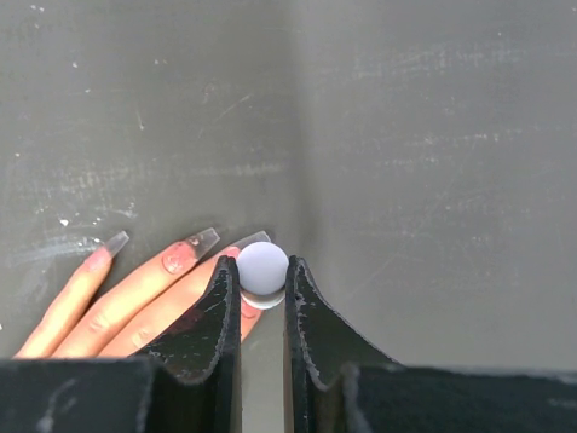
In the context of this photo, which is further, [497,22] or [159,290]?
[159,290]

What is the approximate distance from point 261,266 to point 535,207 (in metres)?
0.10

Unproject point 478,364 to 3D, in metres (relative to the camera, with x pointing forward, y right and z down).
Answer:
(0.186, 0.074, 0.057)

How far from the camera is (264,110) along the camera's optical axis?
173mm

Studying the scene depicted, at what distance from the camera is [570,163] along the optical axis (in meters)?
0.17

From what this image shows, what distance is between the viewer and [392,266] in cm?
18.1

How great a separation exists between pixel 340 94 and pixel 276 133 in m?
0.03

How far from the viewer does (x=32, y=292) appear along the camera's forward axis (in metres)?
0.20

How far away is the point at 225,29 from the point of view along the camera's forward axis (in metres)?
0.17

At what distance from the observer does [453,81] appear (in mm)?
163

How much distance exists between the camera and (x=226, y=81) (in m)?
0.17

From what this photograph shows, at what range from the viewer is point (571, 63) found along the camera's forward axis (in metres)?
0.16

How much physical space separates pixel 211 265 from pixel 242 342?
0.122ft

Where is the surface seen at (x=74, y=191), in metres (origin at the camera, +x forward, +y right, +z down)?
(0.189, -0.086, -0.010)

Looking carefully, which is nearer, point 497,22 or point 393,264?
point 497,22

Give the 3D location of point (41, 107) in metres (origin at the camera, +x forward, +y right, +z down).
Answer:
(0.183, -0.097, -0.043)

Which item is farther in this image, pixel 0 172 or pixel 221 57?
pixel 0 172

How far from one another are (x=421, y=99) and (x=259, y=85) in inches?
2.28

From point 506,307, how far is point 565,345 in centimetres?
2.7

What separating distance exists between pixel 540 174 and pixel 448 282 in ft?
0.17

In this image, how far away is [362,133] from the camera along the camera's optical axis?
17.1cm
